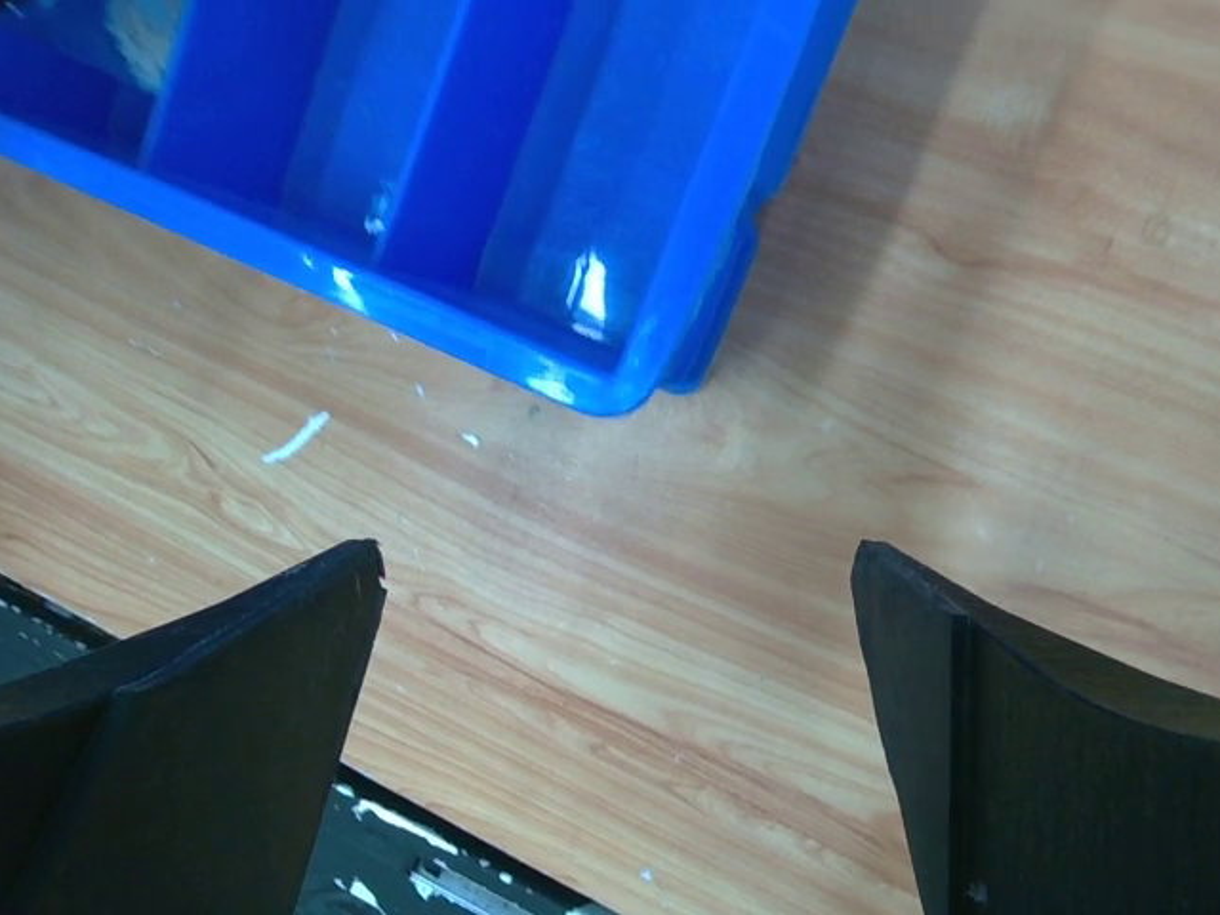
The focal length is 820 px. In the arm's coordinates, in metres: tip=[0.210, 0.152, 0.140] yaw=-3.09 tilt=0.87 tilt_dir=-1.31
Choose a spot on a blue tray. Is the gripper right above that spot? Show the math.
Blue tray: pixel (494, 166)
Where the gripper would land: (718, 505)
Gap right in the image: about -0.068 m
Gap up in the image: about 0.109 m
Image right, in the arm's axes = (cos(yaw), sin(yaw)) = (cos(-3.09), sin(-3.09)) = (-0.999, -0.052)
Image up, in the arm's axes = (-sin(yaw), cos(yaw)) = (0.052, -0.999)
Move = gap right * image right + gap up * image up = -0.068 * (-0.999, -0.052) + 0.109 * (0.052, -0.999) = (0.074, -0.105) m
New position = tip + move = (0.210, 0.152) + (0.074, -0.105) = (0.284, 0.047) m
Distance to move = sqrt(0.074^2 + (-0.105)^2) = 0.128 m
Lined up (within 0.02 m)? 0.128 >= 0.02, so no
